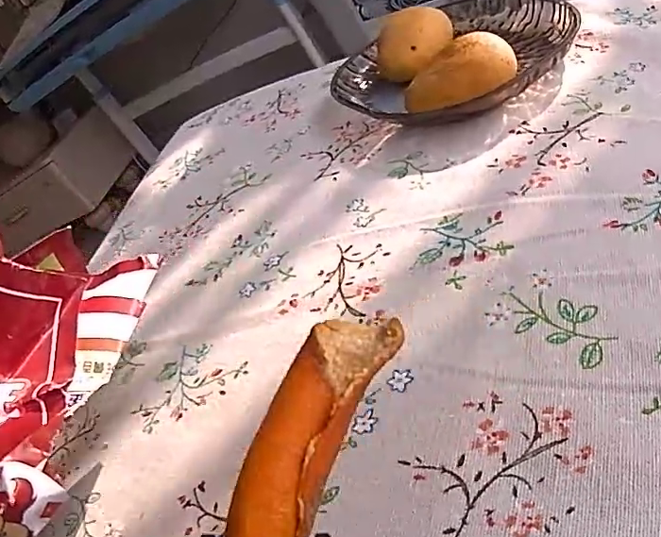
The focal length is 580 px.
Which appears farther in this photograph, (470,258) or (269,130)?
(269,130)

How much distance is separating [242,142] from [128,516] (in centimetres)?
27.5

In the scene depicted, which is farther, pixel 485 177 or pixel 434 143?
pixel 434 143

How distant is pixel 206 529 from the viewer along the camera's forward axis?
181 mm

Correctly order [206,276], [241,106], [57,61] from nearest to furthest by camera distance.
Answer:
[206,276]
[241,106]
[57,61]

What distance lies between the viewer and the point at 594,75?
0.28 m

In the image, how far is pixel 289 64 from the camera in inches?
59.07

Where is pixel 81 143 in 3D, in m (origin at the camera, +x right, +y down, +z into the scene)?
(-0.670, -0.377, 1.498)

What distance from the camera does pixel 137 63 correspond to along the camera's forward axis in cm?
154.5

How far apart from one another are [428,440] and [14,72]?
1.31m

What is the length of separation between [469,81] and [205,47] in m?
1.37

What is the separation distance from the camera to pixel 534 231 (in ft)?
0.71

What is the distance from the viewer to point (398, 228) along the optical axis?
0.837 feet

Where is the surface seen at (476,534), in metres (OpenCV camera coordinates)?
(0.041, 0.069, 0.142)

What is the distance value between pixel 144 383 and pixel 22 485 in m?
0.11

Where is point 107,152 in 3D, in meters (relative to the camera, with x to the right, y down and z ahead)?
(-0.620, -0.358, 1.568)

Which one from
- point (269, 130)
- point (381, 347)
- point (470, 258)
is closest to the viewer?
point (381, 347)

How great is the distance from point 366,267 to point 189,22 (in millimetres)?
1434

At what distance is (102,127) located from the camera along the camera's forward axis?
155.3 cm

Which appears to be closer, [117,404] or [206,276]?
[117,404]

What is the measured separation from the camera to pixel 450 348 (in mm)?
195

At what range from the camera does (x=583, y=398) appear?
15.7 centimetres

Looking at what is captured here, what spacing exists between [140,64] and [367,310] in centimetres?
155.8
